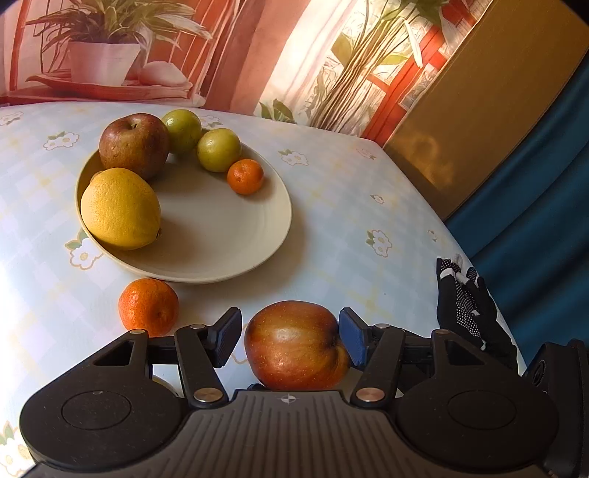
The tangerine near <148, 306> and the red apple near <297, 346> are 86mm apart.
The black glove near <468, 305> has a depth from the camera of 302mm.
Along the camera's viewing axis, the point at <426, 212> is 453mm out.
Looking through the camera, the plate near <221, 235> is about 231mm away.
